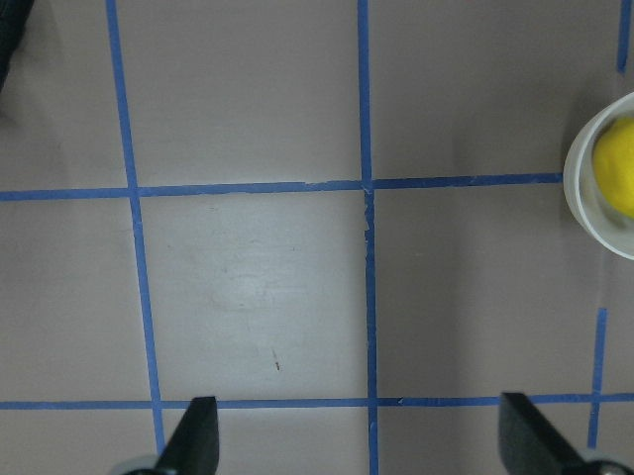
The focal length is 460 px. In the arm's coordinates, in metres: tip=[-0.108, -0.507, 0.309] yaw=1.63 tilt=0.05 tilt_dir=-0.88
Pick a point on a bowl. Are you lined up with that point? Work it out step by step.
Bowl: pixel (604, 223)
Spot straight below the gripper: (345, 251)
Offset right in the picture ≈ 0.258 m
Offset up in the picture ≈ 0.025 m
Picture right, in the arm's axes = (cos(yaw), sin(yaw)) = (cos(1.63), sin(1.63)) = (-0.059, 0.998)
Picture up, in the arm's axes = (-sin(yaw), cos(yaw)) = (-0.998, -0.059)
Move = offset right · picture right + offset up · picture up = 0.258 · (-0.059, 0.998) + 0.025 · (-0.998, -0.059) = (-0.040, 0.256) m
Target = tip + move = (-0.108, -0.507) + (-0.040, 0.256) = (-0.148, -0.251) m
Length of the move = √((-0.040)² + 0.256²) = 0.259 m
Lined up (within 0.02 m)? 0.259 ≥ 0.02, so no
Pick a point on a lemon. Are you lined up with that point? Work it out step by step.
Lemon: pixel (612, 160)
Spot straight below the gripper: (345, 251)
Offset right in the picture ≈ 0.237 m
Offset up in the picture ≈ 0.086 m
Picture right, in the arm's axes = (cos(yaw), sin(yaw)) = (cos(1.63), sin(1.63)) = (-0.059, 0.998)
Picture up, in the arm's axes = (-sin(yaw), cos(yaw)) = (-0.998, -0.059)
Move = offset right · picture right + offset up · picture up = 0.237 · (-0.059, 0.998) + 0.086 · (-0.998, -0.059) = (-0.100, 0.231) m
Target = tip + move = (-0.108, -0.507) + (-0.100, 0.231) = (-0.208, -0.276) m
Length of the move = √((-0.100)² + 0.231²) = 0.252 m
Lined up (within 0.02 m)? 0.252 ≥ 0.02, so no
